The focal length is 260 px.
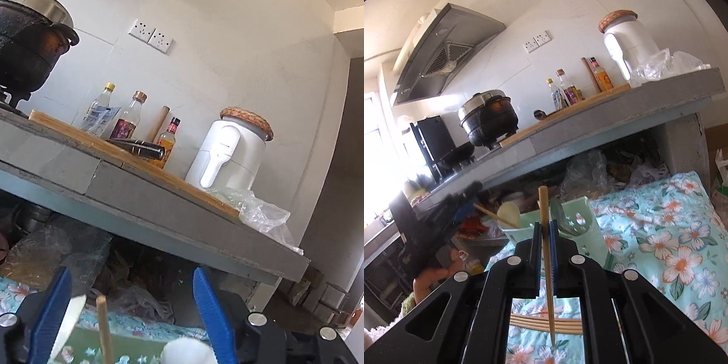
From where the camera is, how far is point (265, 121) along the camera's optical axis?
858mm

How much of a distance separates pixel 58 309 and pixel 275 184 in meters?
1.330

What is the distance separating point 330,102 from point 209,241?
1.558 meters

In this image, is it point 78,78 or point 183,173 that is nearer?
point 78,78

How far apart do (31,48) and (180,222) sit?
0.465m

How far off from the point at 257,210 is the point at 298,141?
0.932m

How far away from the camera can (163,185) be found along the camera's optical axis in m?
0.397

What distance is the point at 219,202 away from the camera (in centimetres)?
50.9

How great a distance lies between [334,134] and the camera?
1518 mm

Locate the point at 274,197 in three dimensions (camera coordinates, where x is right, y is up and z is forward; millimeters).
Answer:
(496, -74, 1302)

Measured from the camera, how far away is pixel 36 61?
44.5 centimetres

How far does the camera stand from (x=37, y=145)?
0.305 metres

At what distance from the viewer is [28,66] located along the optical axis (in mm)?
432

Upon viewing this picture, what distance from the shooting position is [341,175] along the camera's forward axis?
4.066 m

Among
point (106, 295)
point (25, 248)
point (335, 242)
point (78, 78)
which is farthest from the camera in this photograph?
point (335, 242)

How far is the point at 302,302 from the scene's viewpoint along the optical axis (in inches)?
149.13

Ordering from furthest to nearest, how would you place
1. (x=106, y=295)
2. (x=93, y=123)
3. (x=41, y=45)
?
(x=93, y=123) → (x=106, y=295) → (x=41, y=45)

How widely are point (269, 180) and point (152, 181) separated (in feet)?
3.335

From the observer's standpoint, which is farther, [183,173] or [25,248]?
[183,173]

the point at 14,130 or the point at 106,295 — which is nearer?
the point at 14,130

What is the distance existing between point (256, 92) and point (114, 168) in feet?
3.359

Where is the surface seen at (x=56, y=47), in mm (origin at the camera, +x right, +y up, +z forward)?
(-269, 321, 476)

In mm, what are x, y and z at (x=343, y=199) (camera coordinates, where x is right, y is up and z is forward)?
(2933, -220, 3911)
